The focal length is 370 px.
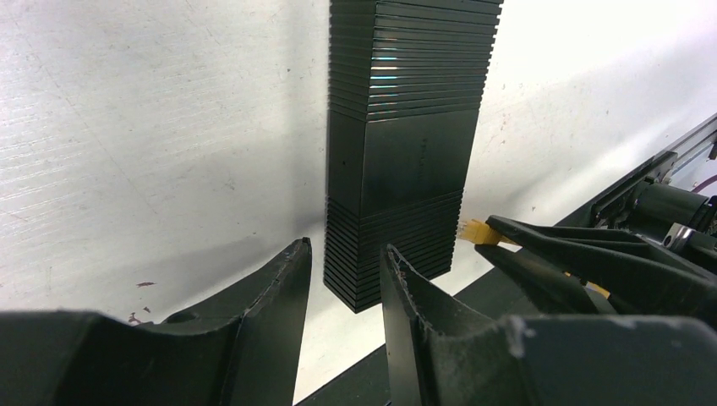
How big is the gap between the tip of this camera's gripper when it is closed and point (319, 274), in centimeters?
4.0

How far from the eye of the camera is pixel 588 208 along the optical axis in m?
0.368

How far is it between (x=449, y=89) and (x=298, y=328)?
103mm

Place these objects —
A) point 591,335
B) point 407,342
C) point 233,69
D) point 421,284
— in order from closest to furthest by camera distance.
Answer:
1. point 591,335
2. point 407,342
3. point 421,284
4. point 233,69

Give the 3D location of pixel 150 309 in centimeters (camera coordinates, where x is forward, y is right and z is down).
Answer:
(13.9, -7.9, 3.9)

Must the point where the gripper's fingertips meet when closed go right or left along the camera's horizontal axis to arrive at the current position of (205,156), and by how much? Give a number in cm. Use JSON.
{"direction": "left", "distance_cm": 4.8}

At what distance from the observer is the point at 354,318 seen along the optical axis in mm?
215

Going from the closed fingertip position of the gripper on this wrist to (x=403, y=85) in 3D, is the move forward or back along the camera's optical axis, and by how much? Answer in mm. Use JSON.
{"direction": "back", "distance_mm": 21}

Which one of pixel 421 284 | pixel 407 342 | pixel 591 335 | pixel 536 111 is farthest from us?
pixel 536 111

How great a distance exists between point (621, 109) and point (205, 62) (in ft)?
1.157

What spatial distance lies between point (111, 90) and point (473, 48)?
122mm

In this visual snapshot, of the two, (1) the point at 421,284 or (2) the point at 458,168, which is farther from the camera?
(2) the point at 458,168

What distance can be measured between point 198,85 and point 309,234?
0.258ft

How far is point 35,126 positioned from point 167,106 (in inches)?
1.33

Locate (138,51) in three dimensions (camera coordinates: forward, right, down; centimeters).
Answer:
(10.6, -6.4, -4.6)

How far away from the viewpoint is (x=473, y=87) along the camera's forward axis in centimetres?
14.5

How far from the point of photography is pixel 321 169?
0.159m

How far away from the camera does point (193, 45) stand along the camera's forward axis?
0.113 metres

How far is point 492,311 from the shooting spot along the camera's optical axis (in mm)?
327

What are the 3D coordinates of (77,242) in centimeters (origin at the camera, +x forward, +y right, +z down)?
(11.6, -8.9, 1.1)

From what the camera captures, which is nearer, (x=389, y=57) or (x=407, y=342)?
(x=407, y=342)

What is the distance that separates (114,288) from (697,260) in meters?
0.257

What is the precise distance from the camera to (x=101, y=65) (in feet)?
0.335

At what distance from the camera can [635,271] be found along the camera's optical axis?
148mm

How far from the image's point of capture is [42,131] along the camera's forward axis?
0.100 m

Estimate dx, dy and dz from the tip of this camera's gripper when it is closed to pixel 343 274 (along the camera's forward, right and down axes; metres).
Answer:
(0.018, -0.001, 0.014)

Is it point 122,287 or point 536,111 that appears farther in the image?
point 536,111
